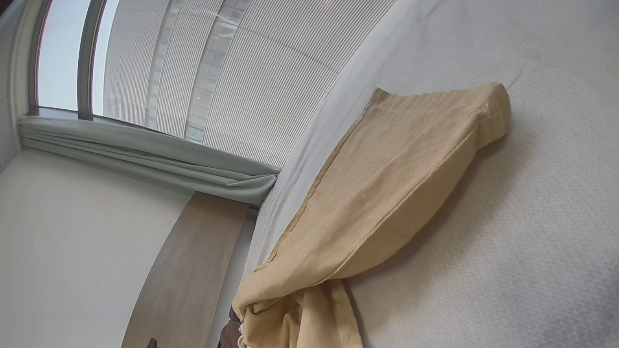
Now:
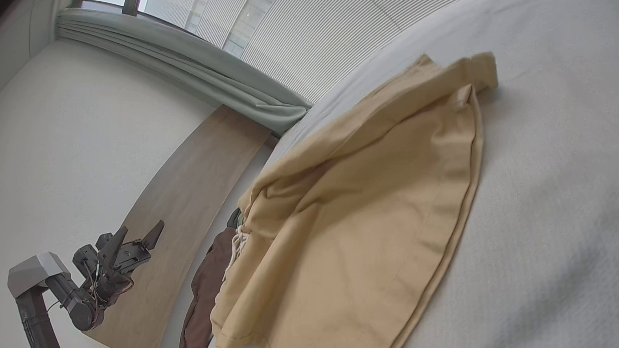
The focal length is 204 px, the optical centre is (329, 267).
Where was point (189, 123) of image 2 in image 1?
[169, 216]
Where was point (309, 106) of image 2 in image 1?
[277, 172]
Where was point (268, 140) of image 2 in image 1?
[248, 214]
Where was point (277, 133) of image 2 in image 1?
[255, 205]
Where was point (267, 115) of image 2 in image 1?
[240, 190]
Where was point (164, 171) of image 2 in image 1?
[156, 270]
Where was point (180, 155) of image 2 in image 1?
[167, 251]
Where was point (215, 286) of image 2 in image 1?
out of view
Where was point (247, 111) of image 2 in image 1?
[221, 192]
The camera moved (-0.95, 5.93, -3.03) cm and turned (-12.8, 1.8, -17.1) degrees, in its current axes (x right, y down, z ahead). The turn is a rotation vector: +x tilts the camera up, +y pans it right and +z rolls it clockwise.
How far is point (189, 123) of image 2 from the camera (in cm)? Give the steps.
In image 1: (169, 216)
Lens distortion: too large to triangulate
Estimated depth ≈ 89.7 cm
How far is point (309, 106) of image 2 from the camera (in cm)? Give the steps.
In image 1: (277, 172)
Lens distortion: too large to triangulate
Estimated depth ≈ 101.0 cm
